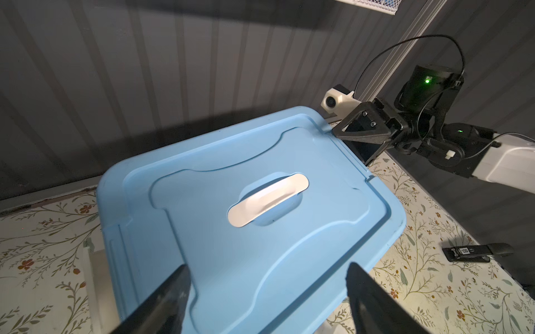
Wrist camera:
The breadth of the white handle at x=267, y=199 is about 1in.
